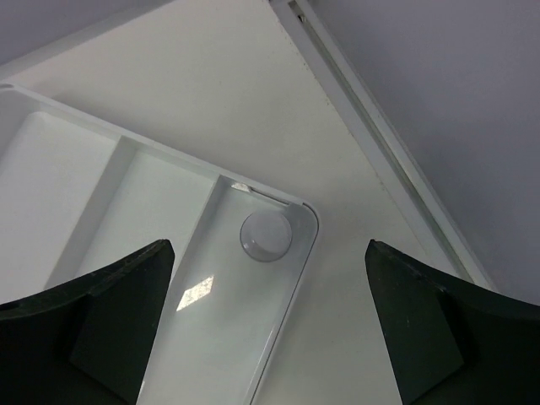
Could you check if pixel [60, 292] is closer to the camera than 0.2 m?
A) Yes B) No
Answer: A) Yes
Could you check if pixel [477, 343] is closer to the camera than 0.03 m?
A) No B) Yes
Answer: A) No
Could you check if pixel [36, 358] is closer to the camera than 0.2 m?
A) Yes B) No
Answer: A) Yes
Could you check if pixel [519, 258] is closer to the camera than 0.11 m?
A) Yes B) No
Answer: B) No
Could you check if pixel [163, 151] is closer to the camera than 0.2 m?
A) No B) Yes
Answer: A) No
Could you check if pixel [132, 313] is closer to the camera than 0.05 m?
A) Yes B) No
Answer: B) No
